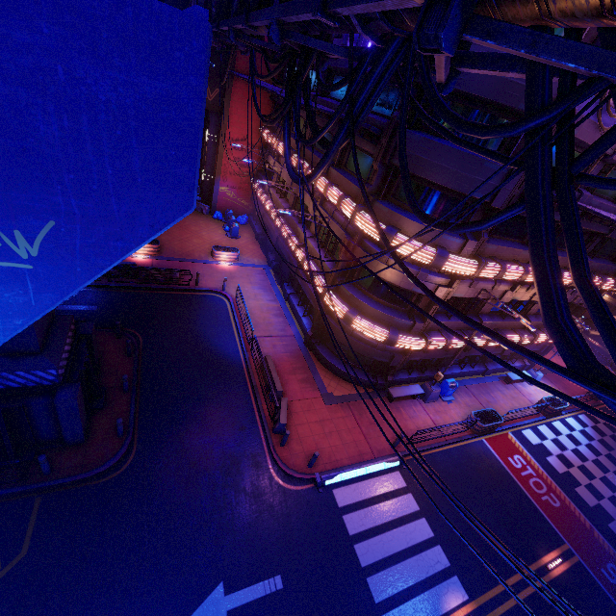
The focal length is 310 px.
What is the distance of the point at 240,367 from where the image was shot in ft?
57.2

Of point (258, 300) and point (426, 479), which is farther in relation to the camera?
point (258, 300)

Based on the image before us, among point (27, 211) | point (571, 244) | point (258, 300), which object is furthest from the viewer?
point (258, 300)

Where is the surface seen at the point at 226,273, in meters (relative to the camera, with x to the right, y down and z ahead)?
(-6.44, -2.70, 24.38)

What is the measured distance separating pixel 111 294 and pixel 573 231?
862 inches

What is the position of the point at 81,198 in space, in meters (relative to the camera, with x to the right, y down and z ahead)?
(-3.64, -1.75, 4.94)

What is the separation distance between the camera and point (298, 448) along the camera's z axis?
1434 centimetres

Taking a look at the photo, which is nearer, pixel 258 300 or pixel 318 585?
pixel 318 585

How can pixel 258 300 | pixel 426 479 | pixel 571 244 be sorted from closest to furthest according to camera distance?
pixel 571 244 < pixel 426 479 < pixel 258 300

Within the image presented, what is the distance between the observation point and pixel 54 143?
14.5 ft

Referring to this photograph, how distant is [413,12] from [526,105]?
1922 millimetres

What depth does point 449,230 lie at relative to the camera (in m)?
3.72

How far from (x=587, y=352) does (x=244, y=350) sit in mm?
17085

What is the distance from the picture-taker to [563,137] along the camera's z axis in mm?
2668

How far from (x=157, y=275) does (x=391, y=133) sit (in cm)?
1663

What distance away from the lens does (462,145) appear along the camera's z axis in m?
3.83

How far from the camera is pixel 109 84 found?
4227 millimetres

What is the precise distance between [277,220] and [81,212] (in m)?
20.1

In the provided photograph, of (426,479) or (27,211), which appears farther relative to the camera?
(426,479)

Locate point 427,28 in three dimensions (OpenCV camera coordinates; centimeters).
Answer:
(97, -227, 250)

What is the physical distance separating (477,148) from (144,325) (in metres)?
18.4

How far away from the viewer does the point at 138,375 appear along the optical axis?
594 inches

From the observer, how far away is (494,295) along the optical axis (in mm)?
15766
